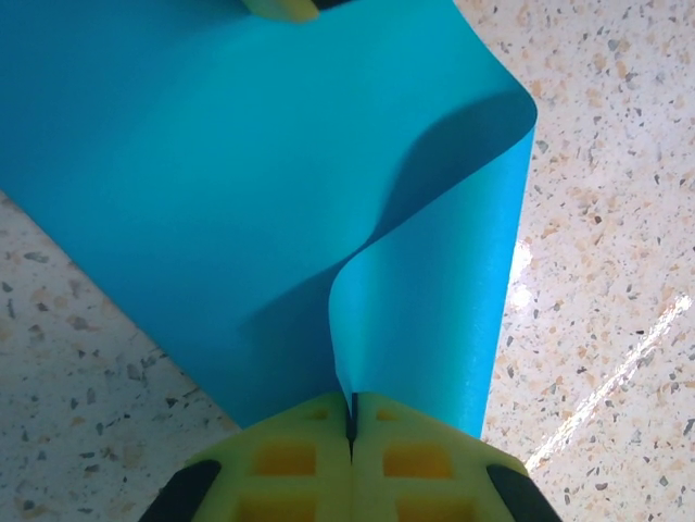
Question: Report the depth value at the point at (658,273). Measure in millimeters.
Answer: 118

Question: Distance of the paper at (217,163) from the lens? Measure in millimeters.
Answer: 82

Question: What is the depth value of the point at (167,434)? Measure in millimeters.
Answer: 89

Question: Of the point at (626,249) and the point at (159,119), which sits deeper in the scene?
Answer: point at (626,249)

